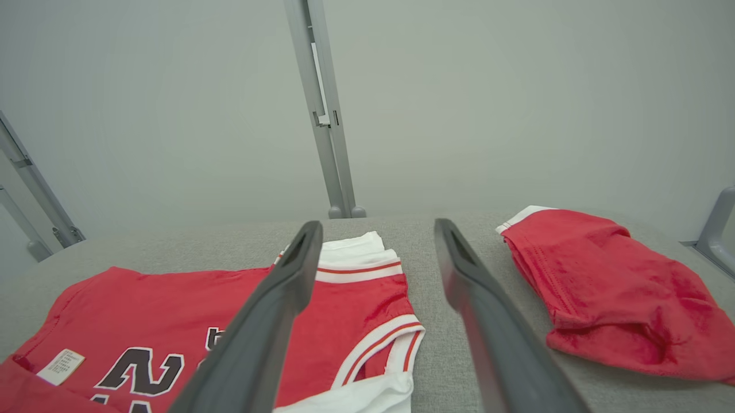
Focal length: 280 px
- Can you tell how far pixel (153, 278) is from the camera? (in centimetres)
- Roughly 37.8 cm from the viewpoint.
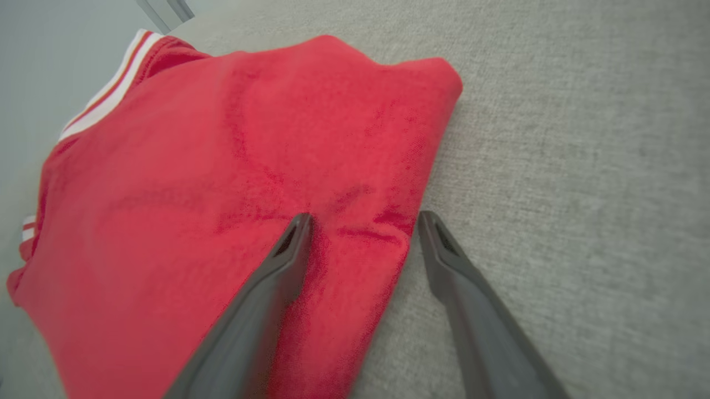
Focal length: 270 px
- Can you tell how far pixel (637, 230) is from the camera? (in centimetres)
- Roughly 7.1 cm from the viewpoint.
